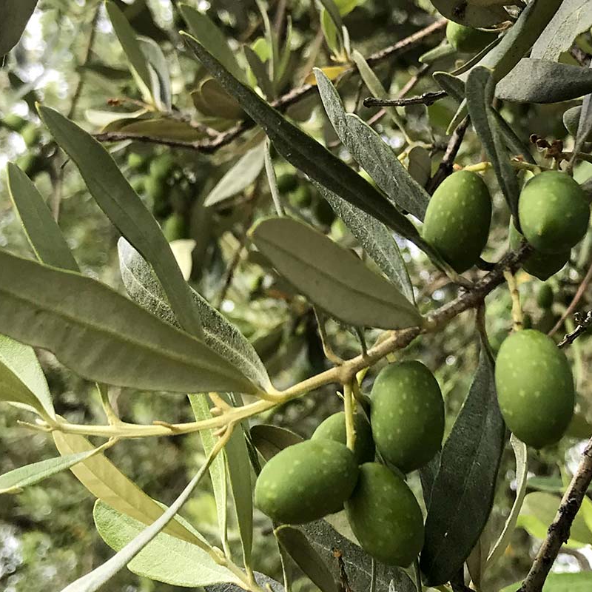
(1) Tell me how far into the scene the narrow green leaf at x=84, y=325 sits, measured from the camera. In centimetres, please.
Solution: 18.5 centimetres, roughly.
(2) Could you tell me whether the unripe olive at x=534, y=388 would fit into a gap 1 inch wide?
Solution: yes
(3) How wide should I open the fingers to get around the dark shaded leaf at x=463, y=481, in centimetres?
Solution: Best guess: 1.2 centimetres.
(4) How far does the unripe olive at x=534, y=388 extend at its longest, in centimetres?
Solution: Roughly 2.2 centimetres.
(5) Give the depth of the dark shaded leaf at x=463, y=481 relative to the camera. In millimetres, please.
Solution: Around 217 millimetres.
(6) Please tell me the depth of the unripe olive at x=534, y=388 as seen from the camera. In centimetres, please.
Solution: Maybe 19.6 centimetres.
